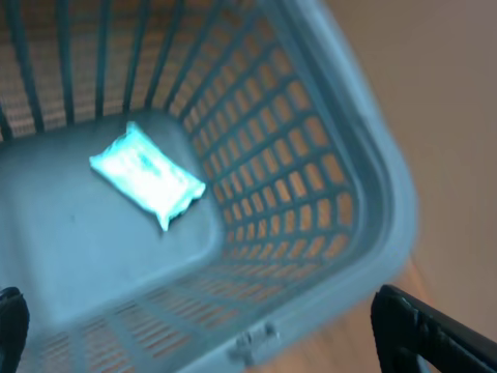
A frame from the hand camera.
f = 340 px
Input: how far is the basket at pixel [12, 81] off the gripper centerline, left or right, in centimetres? Just the number. Use signs: + is right.
Output: -17.6
Input: Robot, is the white packet at pixel [142, 172] under 60 cm from your finger tips? Answer yes or no.
Output: yes
Input: Distance the end effector must still advance to come level with the basket at pixel [12, 81], in centimetres? Just the number.
Output: 25.1
